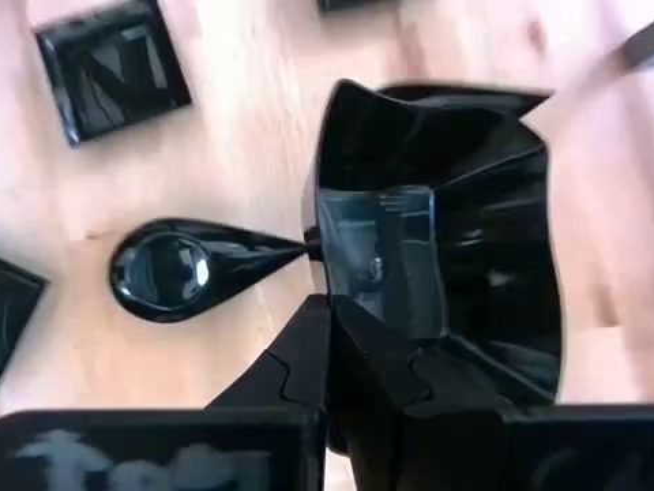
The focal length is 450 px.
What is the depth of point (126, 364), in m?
0.22
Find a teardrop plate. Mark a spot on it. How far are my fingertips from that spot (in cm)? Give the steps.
Where the fingertips would meet: at (339, 317), depth ≈ 10.9 cm
Teardrop plate: at (183, 270), depth ≈ 21.0 cm
Forward = object depth - fingertip depth = 21.0 - 10.9 = 10.1 cm
Right of the fingertips ≈ -6.4 cm
Down from the fingertips ≈ -0.5 cm
Total distance = sqrt(forward^2 + right^2 + down^2) = sqrt(10.1^2 + (-6.4)^2 + (-0.5)^2) = 12.0 cm
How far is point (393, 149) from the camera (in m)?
0.16
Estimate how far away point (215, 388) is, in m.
0.22
